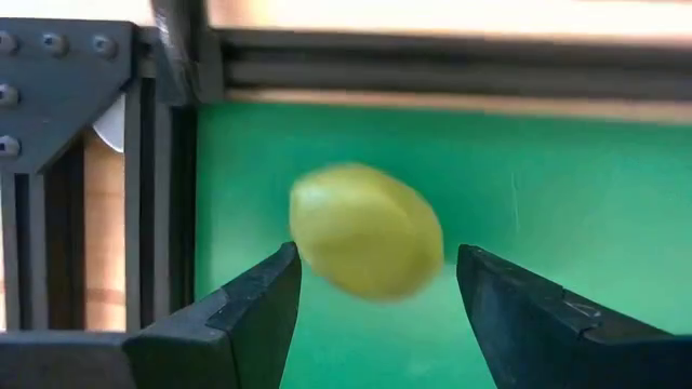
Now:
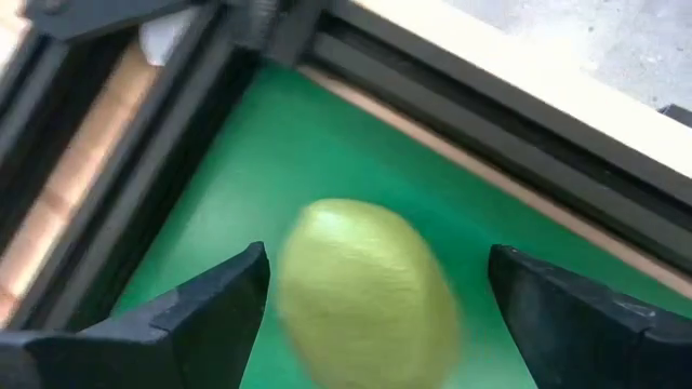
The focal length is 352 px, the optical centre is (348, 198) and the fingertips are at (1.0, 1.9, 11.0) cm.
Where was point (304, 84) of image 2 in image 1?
[240, 106]
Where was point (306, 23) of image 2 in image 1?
[216, 62]
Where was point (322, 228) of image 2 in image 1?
[311, 199]
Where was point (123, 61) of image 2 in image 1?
[88, 162]
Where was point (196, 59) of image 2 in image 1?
[148, 131]
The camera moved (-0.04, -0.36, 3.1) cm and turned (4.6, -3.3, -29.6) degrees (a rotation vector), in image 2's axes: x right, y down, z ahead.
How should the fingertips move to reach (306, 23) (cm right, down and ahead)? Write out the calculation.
Same point in image 1: (216, 62)
Lens distortion: small
Corrected for the turn = (216, 62) rotated by (-4.6, 3.3, 29.6) degrees = (315, 54)
Parallax in y = 54 - 23 = 31 px
Pixels from centre = 54 - 198 = -144 px
Depth = (focal length · move down - pixels from centre · move ahead) / parallax = (352 · (-0.36) - (-144) · 3.1) / 31 = (-126.72 - (-446.4)) / 31 = 319.68 / 31 = 10.3 cm
Right of the camera = (x - centre x) · depth / focal length = (306 - 348) · 10.3 / 352 = -1.2 cm
Down from the camera = (y - centre y) · depth / focal length = (23 - 198) · 10.3 / 352 = -5.1 cm
Offset = (right, down, depth) - fingertips = (-1.2, -5.1, 10.3) - (1.0, 1.9, 11.0) = (-2.2, -7.0, -0.7) cm
Would the fingertips close on that exact spot? no
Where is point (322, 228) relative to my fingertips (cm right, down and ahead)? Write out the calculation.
Same point in image 1: (311, 199)
Lens distortion: small, but the point shifts too little to triangulate reliably
Estimated depth ≈ 9.1 cm
Right of the camera = (x - centre x) · depth / focal length = (322 - 348) · 9.1 / 352 = -0.7 cm
Down from the camera = (y - centre y) · depth / focal length = (228 - 198) · 9.1 / 352 = 0.8 cm
Offset = (right, down, depth) - fingertips = (-0.7, 0.8, 9.1) - (1.0, 1.9, 11.0) = (-1.7, -1.1, -1.9) cm
Would the fingertips close on that exact spot? maybe
